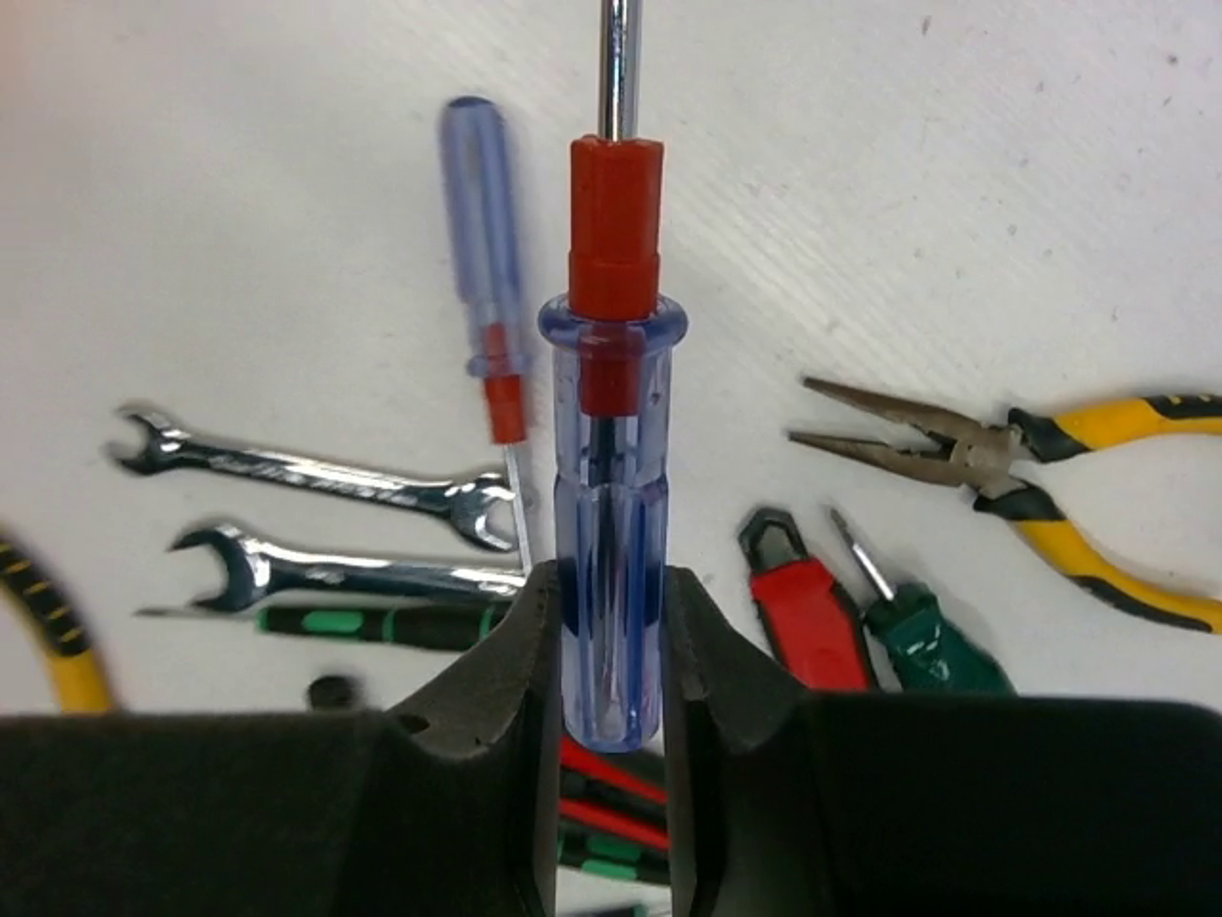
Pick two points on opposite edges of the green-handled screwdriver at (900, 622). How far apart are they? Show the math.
Physical size ~ 2.3 cm
Endpoints: (880, 641), (932, 593)
Size in pixels = sqrt((932 - 880)**2 + (641 - 593)**2) = 71 px
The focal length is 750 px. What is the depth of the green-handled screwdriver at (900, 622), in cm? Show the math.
Depth = focal length * physical size / size in pixels = 750 * 2.3 / 71 = 24.3 cm
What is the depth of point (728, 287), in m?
0.238
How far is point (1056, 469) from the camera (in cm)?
24.8
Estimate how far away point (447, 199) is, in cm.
23.4
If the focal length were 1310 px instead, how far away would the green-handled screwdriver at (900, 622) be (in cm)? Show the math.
Depth = focal length * physical size / size in pixels = 1310 * 2.3 / 71 = 42.4 cm
